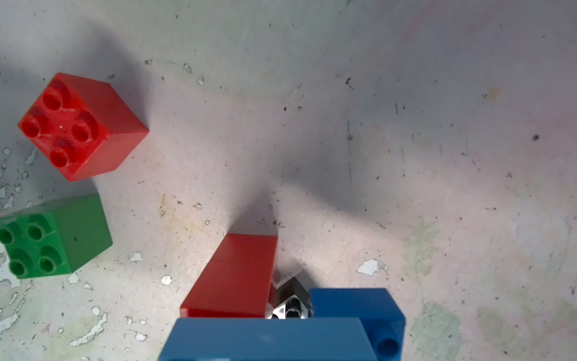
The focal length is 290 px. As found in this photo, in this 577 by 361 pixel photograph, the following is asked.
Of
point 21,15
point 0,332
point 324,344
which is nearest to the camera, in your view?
point 324,344

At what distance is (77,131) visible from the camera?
12.8 centimetres

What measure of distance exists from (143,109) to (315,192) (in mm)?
109

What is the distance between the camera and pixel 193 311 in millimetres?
101

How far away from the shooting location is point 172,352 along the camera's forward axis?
0.072 metres

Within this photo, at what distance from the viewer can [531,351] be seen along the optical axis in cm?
19.4

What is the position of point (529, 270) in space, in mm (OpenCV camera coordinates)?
(143, 51, 186)

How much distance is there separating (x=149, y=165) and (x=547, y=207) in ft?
0.754

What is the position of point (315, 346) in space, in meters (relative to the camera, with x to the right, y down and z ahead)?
(0.007, 0.042, 0.076)

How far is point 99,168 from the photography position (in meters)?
0.149

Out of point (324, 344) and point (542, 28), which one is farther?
point (542, 28)

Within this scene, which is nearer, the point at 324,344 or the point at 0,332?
the point at 324,344

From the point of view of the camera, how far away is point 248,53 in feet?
0.540

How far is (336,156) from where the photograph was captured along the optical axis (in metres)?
0.173

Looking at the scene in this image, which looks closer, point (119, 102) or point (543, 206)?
point (119, 102)

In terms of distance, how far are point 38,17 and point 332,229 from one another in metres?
0.199

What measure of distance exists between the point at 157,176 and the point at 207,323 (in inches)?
4.50

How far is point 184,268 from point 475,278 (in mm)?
181

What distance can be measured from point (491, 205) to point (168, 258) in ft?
0.642

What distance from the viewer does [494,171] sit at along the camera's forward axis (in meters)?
0.177

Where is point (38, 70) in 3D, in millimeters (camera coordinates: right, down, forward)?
(-144, -59, 164)

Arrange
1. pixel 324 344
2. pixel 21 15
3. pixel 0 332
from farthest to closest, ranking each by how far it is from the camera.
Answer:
pixel 0 332, pixel 21 15, pixel 324 344

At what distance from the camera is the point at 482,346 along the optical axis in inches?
7.61
